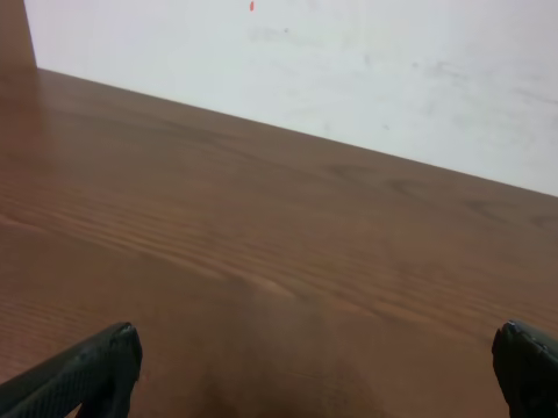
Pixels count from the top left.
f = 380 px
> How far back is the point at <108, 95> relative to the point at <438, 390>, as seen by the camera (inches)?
About 14 inches
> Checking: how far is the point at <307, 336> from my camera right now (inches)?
About 11 inches
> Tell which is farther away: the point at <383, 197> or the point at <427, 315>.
The point at <383, 197>
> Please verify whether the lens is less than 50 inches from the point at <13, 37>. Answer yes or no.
Yes
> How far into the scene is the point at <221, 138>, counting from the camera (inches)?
About 21 inches
